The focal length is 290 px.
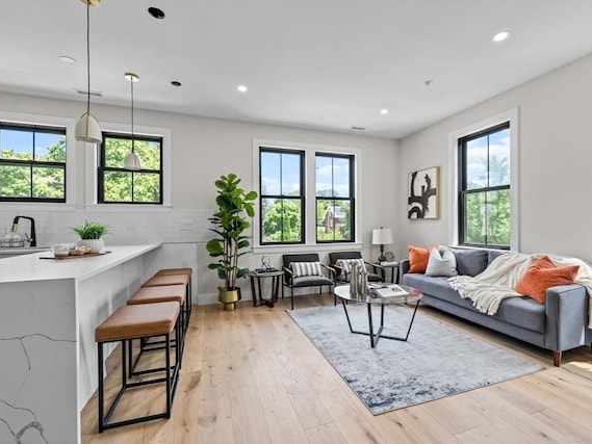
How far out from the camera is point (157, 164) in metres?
4.40

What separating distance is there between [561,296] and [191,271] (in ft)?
12.9

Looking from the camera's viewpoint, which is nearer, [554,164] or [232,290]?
[554,164]

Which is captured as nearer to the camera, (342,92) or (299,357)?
(299,357)

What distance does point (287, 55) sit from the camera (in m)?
2.87

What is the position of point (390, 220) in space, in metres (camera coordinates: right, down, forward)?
(1.81, -0.02, 5.53)

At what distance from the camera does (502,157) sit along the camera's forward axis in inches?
147

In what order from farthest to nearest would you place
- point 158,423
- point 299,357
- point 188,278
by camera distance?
point 188,278, point 299,357, point 158,423

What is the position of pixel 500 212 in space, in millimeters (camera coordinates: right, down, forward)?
(2679, -123, 3741)

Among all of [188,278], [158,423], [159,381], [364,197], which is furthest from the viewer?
[364,197]

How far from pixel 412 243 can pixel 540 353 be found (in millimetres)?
2802

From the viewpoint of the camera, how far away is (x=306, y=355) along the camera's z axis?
267 centimetres

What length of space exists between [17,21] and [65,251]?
6.17 feet

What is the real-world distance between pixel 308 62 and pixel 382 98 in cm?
129

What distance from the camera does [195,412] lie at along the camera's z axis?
6.24 feet

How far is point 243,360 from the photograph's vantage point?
2610 mm

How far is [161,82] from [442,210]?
428cm

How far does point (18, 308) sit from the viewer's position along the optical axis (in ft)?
4.67

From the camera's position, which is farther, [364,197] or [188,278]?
[364,197]

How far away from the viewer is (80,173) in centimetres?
402

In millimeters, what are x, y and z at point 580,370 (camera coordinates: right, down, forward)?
(2292, 1199, 2287)

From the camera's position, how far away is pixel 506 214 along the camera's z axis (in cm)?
366

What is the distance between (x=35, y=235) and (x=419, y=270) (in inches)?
202
